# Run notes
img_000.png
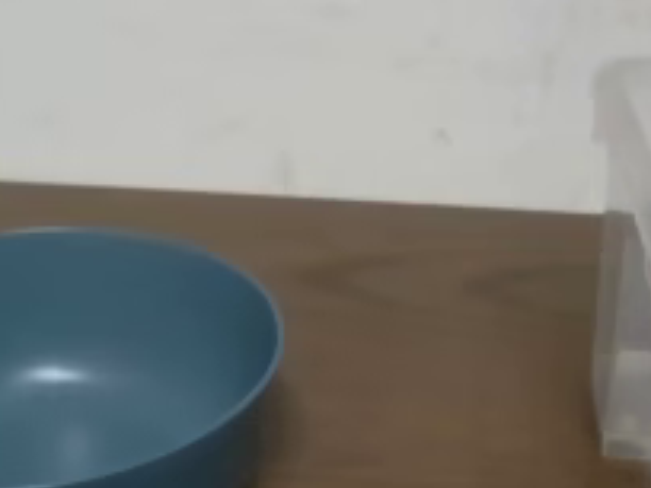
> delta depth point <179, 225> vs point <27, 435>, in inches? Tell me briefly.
Approximately 7.2 inches.
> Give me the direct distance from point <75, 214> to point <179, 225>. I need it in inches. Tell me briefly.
~2.3 inches
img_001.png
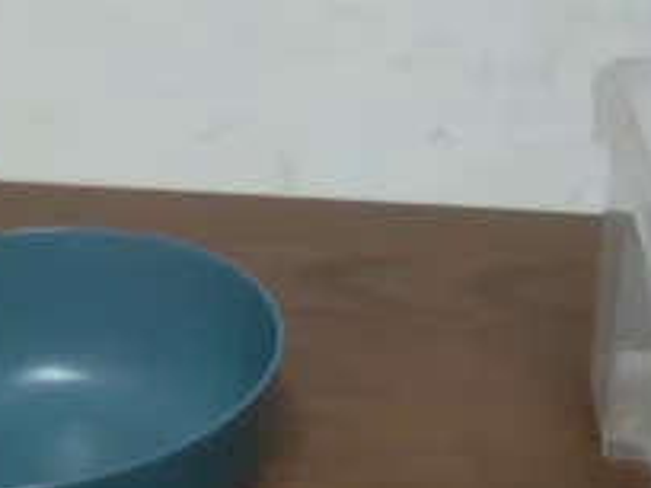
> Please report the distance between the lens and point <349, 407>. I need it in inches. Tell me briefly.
The depth is 16.8 inches.
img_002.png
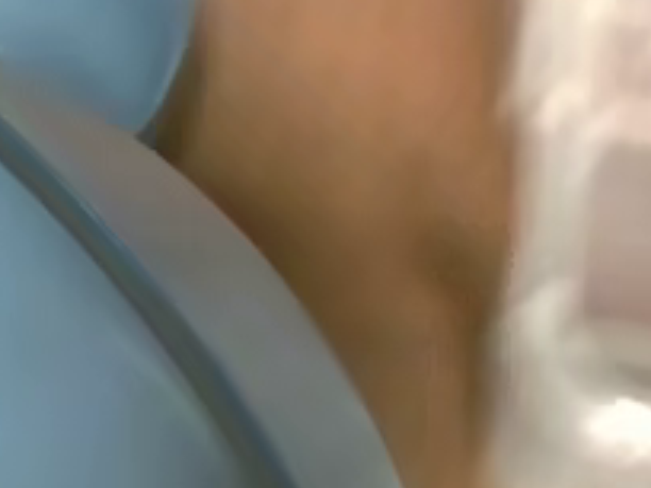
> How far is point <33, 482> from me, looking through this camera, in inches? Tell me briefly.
Looks like 5.4 inches.
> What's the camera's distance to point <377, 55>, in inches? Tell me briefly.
About 18.0 inches from the camera.
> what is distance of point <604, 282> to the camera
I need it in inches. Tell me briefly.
I'd say 16.0 inches.
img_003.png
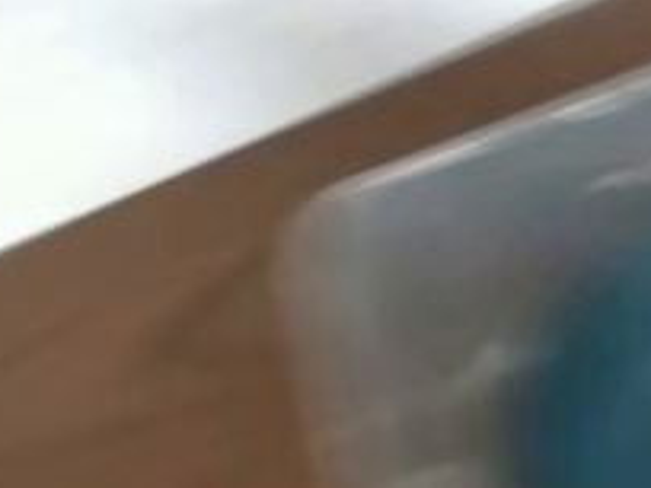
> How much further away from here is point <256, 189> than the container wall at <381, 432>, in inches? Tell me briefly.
That's about 3.8 inches.
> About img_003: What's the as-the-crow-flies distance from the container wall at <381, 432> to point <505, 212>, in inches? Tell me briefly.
Approximately 4.7 inches.
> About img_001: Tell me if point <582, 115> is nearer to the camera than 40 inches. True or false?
True
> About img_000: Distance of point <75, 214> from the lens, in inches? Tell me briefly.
About 23.1 inches from the camera.
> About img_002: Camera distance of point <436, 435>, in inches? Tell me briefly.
14.7 inches or so.
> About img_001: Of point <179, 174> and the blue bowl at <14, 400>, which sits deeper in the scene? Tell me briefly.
The more distant is point <179, 174>.
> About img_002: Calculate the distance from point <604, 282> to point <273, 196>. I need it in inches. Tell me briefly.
Best guess: 5.4 inches.
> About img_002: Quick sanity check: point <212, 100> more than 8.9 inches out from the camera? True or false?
True
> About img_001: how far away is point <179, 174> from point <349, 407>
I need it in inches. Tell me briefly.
Around 9.7 inches.
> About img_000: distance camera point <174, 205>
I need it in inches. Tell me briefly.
I'd say 23.7 inches.
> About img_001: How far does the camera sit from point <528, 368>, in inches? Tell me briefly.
18.0 inches from the camera.
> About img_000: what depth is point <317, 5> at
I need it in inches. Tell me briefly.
Estimated at 22.4 inches.
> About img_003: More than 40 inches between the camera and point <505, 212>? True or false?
False
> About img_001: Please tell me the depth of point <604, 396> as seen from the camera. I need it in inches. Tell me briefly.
16.0 inches, roughly.
